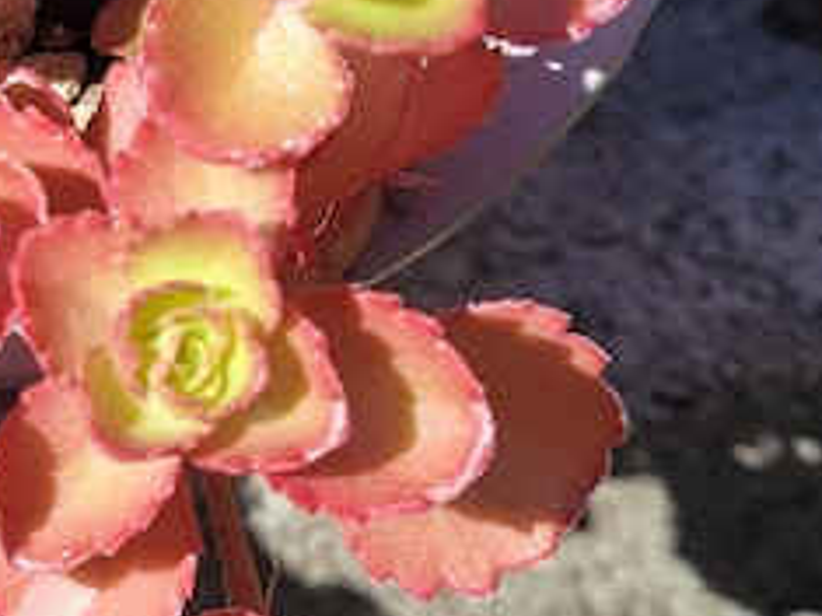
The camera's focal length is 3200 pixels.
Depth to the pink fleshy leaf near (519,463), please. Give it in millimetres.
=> 222
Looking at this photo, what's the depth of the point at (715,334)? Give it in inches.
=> 12.7
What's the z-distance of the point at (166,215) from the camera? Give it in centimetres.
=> 21.2
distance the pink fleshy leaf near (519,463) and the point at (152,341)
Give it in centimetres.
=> 3.1
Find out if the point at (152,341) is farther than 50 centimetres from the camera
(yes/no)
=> no
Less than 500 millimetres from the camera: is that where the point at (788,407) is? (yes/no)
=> yes
